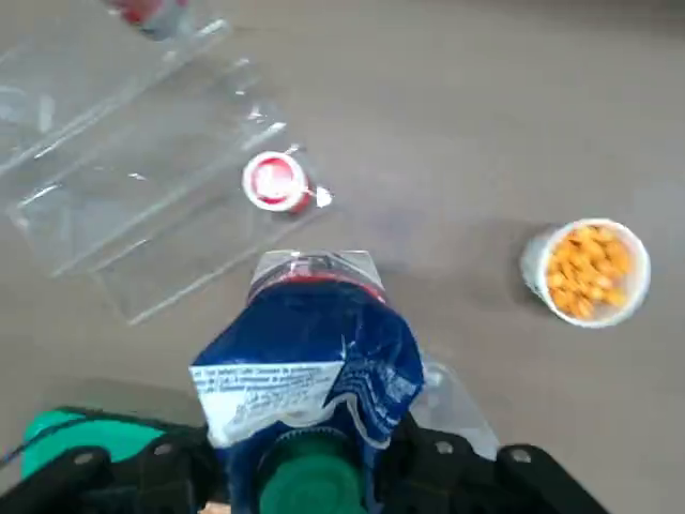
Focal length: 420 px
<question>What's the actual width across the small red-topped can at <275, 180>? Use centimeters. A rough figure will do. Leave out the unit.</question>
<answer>6</answer>
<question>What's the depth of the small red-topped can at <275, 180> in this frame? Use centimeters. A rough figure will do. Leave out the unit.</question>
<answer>39</answer>
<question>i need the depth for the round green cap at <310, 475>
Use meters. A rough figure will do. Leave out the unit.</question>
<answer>0.09</answer>
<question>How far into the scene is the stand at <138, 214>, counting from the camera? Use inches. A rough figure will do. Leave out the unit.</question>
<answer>20</answer>
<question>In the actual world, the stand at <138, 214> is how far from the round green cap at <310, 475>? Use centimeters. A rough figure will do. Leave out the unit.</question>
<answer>49</answer>
